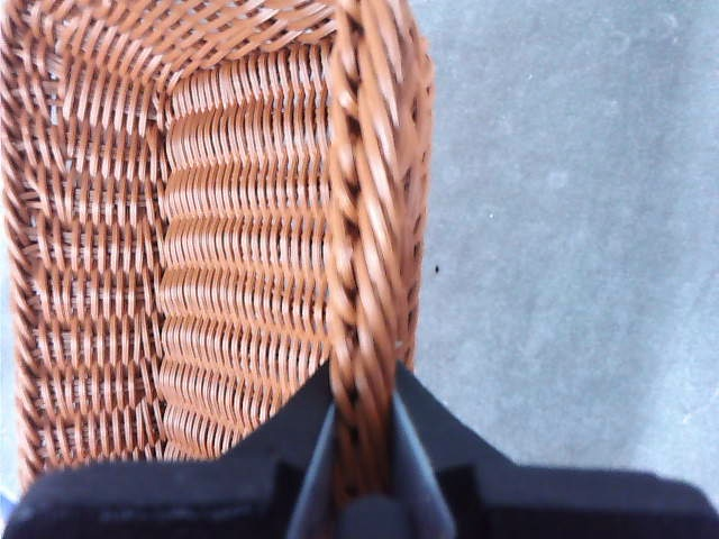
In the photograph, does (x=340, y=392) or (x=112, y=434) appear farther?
(x=112, y=434)

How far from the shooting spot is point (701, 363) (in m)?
0.250

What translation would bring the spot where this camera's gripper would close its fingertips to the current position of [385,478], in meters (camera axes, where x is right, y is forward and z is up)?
(0.002, -0.026, -0.011)

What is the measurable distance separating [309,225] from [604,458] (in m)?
0.195

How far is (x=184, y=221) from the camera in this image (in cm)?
23.8

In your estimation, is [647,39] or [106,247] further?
[647,39]

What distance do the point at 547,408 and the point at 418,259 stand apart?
181mm

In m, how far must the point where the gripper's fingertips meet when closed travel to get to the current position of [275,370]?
0.081

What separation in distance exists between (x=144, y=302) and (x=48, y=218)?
0.179ft

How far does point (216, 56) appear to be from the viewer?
21.7 centimetres

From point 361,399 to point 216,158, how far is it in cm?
15.6

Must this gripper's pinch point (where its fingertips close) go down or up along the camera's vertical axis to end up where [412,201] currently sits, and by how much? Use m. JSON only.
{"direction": "up", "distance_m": 0.045}

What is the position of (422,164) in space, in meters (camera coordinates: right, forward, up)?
(0.013, 0.124, 0.025)

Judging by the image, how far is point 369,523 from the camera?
76 millimetres

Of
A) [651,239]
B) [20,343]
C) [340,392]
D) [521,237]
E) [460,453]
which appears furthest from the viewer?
[521,237]

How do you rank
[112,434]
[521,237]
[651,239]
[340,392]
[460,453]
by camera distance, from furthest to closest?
[521,237]
[651,239]
[112,434]
[340,392]
[460,453]

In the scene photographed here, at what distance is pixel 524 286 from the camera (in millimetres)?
287

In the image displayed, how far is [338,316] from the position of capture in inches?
4.24

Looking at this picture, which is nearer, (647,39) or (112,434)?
(112,434)

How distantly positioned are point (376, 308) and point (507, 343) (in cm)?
19.9

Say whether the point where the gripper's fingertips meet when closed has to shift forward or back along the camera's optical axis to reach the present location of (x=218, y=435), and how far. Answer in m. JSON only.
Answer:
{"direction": "forward", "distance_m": 0.092}

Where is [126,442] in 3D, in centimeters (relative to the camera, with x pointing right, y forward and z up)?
(-11.2, 23.6, -8.1)

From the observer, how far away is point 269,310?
19.9 cm

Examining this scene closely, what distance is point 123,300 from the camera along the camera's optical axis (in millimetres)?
239

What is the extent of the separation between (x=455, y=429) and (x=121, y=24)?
8.47 inches

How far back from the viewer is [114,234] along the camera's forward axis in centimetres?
23.7

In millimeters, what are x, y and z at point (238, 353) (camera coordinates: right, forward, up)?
(-54, 209, -35)
